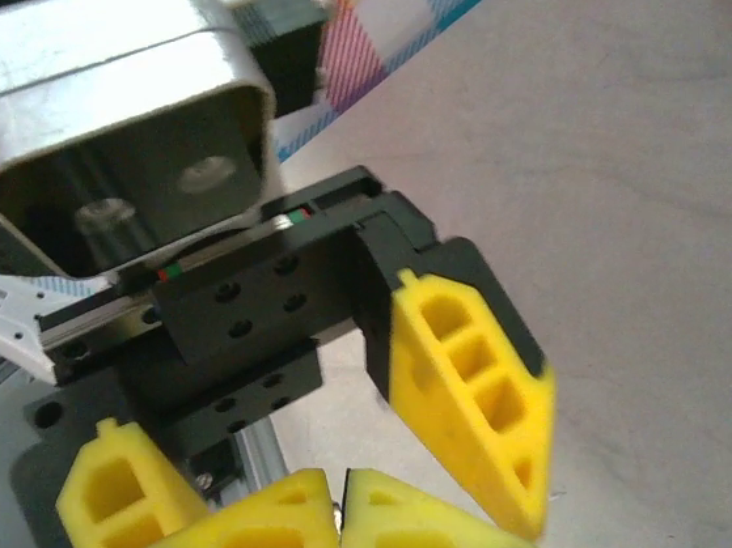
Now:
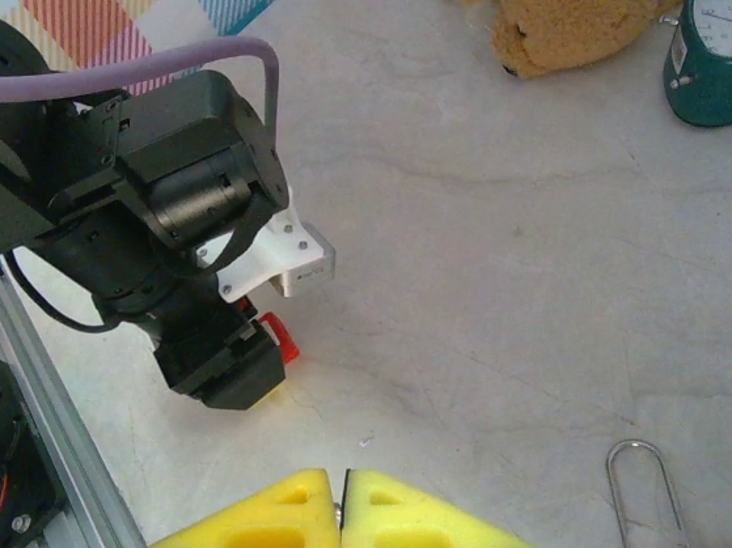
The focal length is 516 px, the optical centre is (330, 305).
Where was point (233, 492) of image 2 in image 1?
hidden
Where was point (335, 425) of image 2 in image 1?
hidden
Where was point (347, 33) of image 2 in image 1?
[587, 23]
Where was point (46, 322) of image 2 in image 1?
hidden
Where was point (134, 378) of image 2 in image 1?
hidden
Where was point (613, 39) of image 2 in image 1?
out of view
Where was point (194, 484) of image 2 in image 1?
hidden
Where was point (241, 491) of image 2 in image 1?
hidden
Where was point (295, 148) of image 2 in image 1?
[509, 152]
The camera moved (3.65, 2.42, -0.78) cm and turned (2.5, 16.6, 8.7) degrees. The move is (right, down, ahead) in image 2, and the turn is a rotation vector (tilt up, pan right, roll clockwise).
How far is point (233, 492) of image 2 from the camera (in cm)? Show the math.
Match in image 1: hidden, so can't triangulate
Estimated depth ≈ 36.2 cm
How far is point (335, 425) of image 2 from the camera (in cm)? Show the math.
Match in image 1: hidden, so can't triangulate
Estimated depth ≈ 35.8 cm
